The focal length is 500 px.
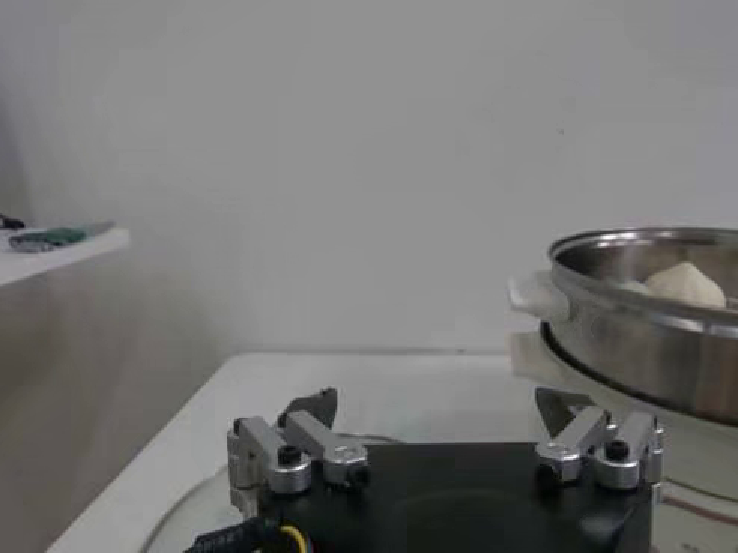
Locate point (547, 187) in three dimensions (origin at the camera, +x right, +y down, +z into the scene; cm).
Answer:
(25.1, -12.5, 67.2)

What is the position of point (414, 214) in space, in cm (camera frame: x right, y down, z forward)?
(6.6, -8.9, 70.9)

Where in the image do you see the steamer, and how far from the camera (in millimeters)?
(708,361), 274 millimeters

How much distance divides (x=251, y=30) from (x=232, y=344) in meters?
0.459

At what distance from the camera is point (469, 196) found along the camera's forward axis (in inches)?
27.20

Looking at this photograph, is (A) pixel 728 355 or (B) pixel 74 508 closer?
(A) pixel 728 355

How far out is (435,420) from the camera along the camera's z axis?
1.888 ft

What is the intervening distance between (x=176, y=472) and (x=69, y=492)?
56.6 cm

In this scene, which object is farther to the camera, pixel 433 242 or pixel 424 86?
pixel 433 242

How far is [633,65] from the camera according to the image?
61.5 cm

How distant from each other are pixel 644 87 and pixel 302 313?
1.890 feet

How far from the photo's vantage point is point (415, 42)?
2.120ft

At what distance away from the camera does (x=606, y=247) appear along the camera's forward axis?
1.579 ft

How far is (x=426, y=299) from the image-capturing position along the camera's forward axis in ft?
2.431

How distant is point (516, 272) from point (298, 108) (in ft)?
1.266

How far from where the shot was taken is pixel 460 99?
65.8cm

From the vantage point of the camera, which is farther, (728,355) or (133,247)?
(133,247)

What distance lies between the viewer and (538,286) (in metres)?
0.397
